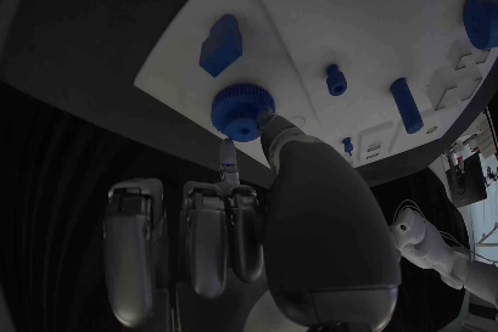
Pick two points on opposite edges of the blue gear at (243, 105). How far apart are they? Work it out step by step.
Actual span ≈ 4.5 cm
Edges: (225, 134), (256, 86)
Span in pixels = √((256 − 225)² + (134 − 86)²) = 57 px
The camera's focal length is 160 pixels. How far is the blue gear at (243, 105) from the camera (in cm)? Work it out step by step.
Distance = focal length × actual span ÷ span in pixels = 160 × 4.5 ÷ 57 = 12.6 cm
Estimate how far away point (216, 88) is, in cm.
12.6
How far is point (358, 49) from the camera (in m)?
0.084
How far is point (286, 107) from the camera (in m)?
0.157
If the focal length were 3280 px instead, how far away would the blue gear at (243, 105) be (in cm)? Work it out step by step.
Distance = focal length × actual span ÷ span in pixels = 3280 × 4.5 ÷ 57 = 258.9 cm
